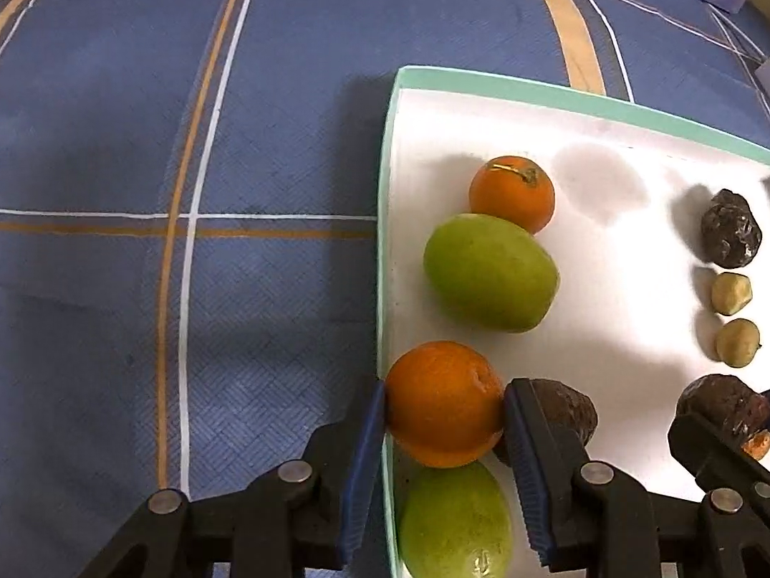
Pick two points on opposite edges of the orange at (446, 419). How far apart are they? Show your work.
Physical size ≈ 3.6 cm
Endpoints: (441, 340), (449, 466)
Size in the image = √((449 - 441)² + (466 - 340)²) = 126 px
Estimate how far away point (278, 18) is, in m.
0.206
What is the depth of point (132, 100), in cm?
17.4
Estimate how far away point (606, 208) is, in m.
0.209
